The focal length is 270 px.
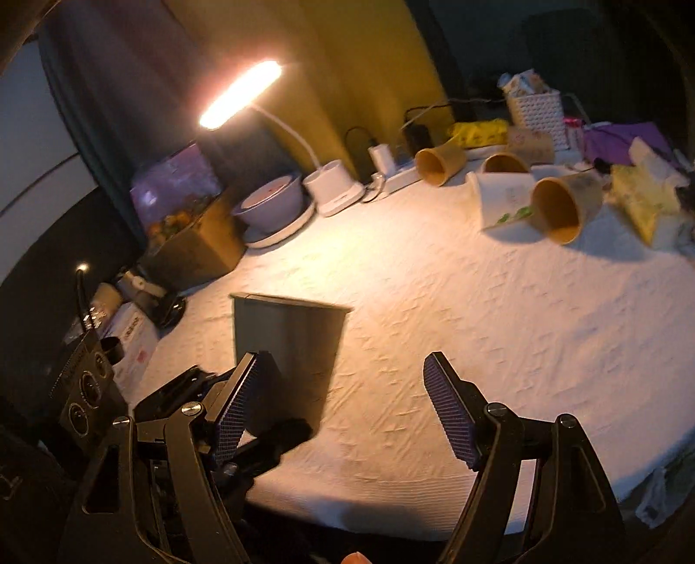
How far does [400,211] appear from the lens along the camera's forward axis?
0.42 meters

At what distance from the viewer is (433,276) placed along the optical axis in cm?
28.5

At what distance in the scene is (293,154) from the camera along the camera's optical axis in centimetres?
52.4

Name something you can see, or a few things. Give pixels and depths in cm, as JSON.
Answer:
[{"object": "plate", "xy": [284, 233], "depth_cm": 50.4}, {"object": "white basket", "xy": [539, 113], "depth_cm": 30.3}, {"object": "lit desk lamp", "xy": [334, 186], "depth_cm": 52.7}, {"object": "power strip", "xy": [400, 173], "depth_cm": 46.6}]

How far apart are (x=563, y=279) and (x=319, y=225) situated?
418 mm

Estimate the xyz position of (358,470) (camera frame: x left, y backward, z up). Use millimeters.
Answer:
(-11, -169, -143)

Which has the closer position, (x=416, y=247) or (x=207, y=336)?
(x=416, y=247)

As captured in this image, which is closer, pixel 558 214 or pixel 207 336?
pixel 558 214

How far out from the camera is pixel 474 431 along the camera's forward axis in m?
0.06

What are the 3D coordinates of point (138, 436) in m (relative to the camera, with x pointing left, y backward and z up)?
(0.068, -0.058, -0.050)

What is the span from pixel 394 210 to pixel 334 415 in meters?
0.33

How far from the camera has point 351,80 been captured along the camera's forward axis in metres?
0.41

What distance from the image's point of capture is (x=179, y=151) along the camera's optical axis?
51.4 cm

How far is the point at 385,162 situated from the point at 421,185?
0.08 metres

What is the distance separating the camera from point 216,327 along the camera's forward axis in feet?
1.31

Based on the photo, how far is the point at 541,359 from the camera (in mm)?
162

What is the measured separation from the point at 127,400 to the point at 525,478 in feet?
1.94

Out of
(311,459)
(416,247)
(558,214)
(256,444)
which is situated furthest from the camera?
(416,247)
